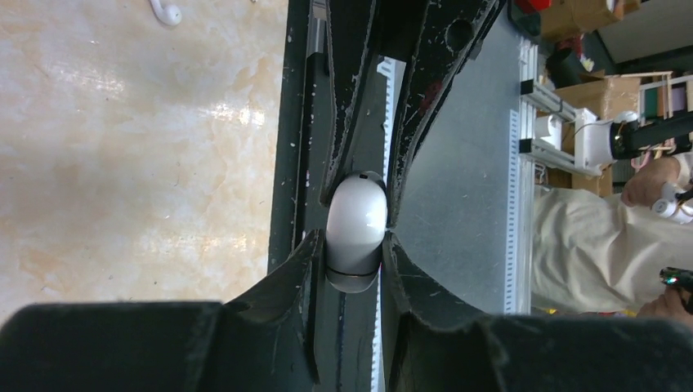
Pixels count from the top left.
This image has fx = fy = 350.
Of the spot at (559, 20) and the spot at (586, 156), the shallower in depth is the spot at (586, 156).
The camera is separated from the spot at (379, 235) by 13.1 centimetres.
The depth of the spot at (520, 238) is 72.6 centimetres.
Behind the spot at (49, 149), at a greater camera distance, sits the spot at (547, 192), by 78.8 centimetres.
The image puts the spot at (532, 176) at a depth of 77.0 centimetres.
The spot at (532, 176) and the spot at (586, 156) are 22.5 centimetres apart.
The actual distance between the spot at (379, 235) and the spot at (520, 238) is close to 68.7 centimetres.
